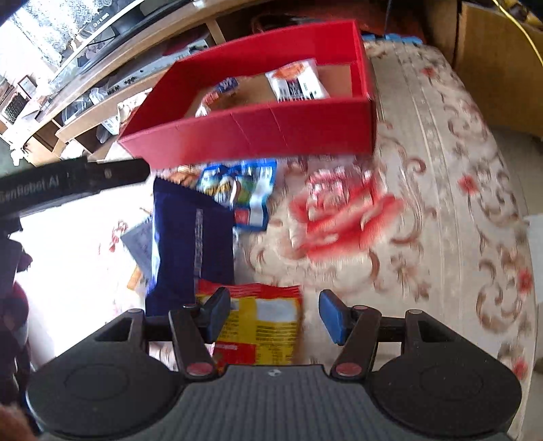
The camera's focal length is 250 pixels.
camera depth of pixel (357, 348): 7 centimetres
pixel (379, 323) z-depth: 8 centimetres
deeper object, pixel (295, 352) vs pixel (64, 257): pixel (64, 257)
